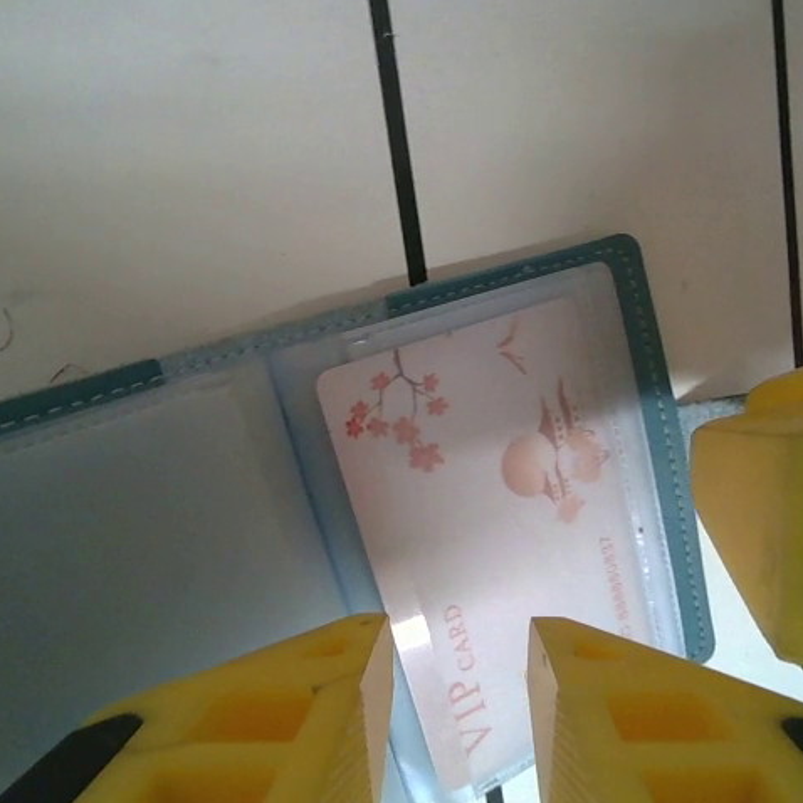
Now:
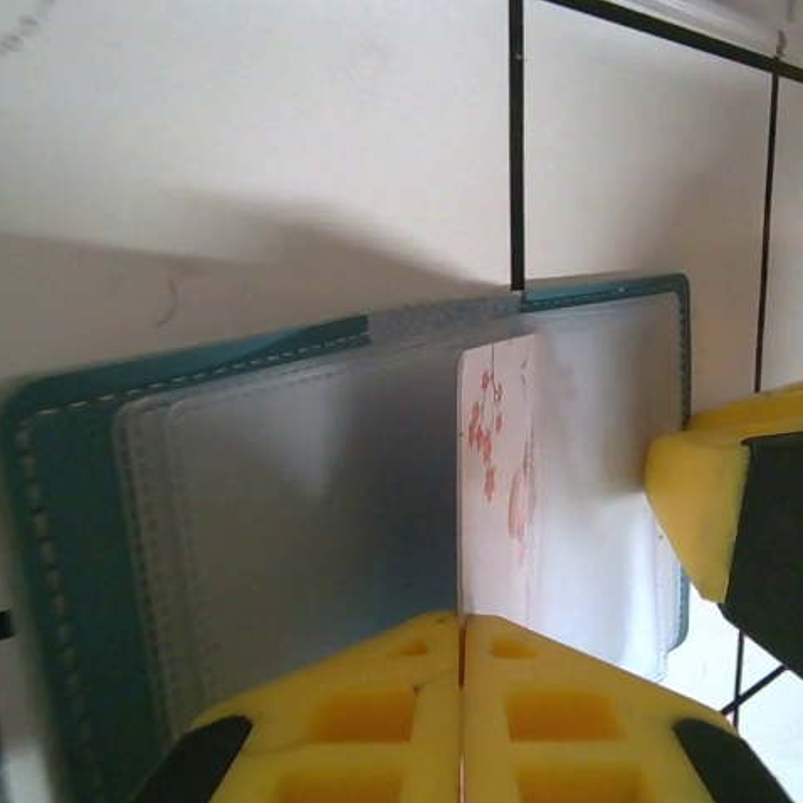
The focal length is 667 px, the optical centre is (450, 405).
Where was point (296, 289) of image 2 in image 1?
[143, 305]
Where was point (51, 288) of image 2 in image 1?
out of view
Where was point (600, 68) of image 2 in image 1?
[502, 26]
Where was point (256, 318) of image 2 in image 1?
[101, 337]
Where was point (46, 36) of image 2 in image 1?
out of view
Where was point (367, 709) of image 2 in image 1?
on the gripper
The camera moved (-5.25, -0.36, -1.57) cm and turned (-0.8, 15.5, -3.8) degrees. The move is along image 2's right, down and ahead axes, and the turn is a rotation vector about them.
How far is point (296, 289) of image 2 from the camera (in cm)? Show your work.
Match in image 1: (143, 305)
Lens distortion: small
With the camera's turn undone = (143, 305) rotated by (0.8, -15.5, 3.8) degrees = (-105, 245)
Disparity in x = -105 - 296 = -401 px
Pixels from centre = -105 - 450 = -555 px
Depth = (focal length * move right - pixels from centre * move ahead) / disparity = (667 * (-5.25) - (-555) * (-1.57)) / (-401) = (-3501.75 - 871.35) / (-401) = -4373.1 / (-401) = 10.9 cm
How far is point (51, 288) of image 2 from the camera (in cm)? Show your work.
Match in image 1: out of view, so can't triangulate
Depth by eye: about 8.7 cm
